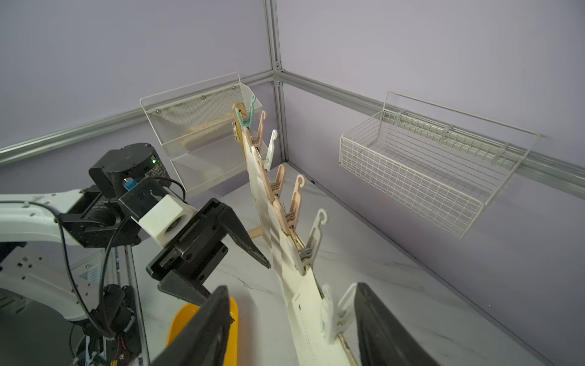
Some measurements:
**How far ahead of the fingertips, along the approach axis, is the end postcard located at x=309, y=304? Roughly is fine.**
It's 0.07 m.

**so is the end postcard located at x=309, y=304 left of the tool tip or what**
no

